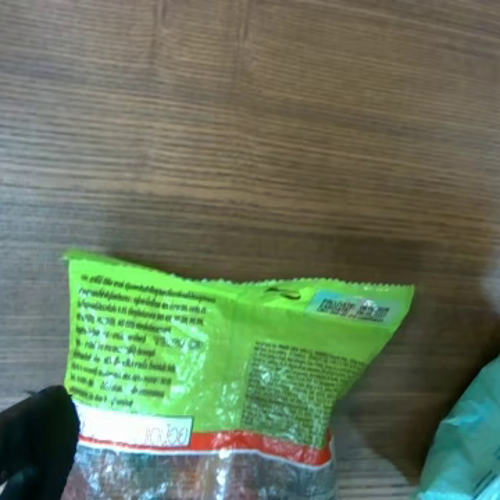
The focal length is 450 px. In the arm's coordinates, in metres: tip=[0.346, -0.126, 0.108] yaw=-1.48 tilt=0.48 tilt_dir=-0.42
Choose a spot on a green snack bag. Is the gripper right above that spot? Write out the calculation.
Green snack bag: at (214, 363)
Where the gripper would land: (246, 325)
Error right in the picture ≈ -0.013 m
Error up in the picture ≈ -0.014 m
Picture right, in the arm's axes = (cos(yaw), sin(yaw)) = (cos(-1.48), sin(-1.48)) = (0.091, -0.996)
Picture up, in the arm's axes = (-sin(yaw), cos(yaw)) = (0.996, 0.091)
Move = error right × picture right + error up × picture up = -0.013 × (0.091, -0.996) + (-0.014) × (0.996, 0.091) = (-0.015, 0.012) m
New position = tip + move = (0.346, -0.126) + (-0.015, 0.012) = (0.331, -0.114) m
Distance to move = √((-0.015)² + 0.012²) = 0.019 m
Lined up (within 0.02 m)? 0.019 < 0.02, so yes
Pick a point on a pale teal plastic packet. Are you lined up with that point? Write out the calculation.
Pale teal plastic packet: at (477, 467)
Where the gripper would land: (246, 325)
Error right in the picture ≈ 0.109 m
Error up in the picture ≈ -0.073 m
Picture right, in the arm's axes = (cos(yaw), sin(yaw)) = (cos(-1.48), sin(-1.48)) = (0.091, -0.996)
Picture up, in the arm's axes = (-sin(yaw), cos(yaw)) = (0.996, 0.091)
Move = error right × picture right + error up × picture up = 0.109 × (0.091, -0.996) + (-0.073) × (0.996, 0.091) = (-0.063, -0.115) m
New position = tip + move = (0.346, -0.126) + (-0.063, -0.115) = (0.283, -0.241) m
Distance to move = √((-0.063)² + (-0.115)²) = 0.131 m
Lined up (within 0.02 m)? 0.131 ≥ 0.02, so no
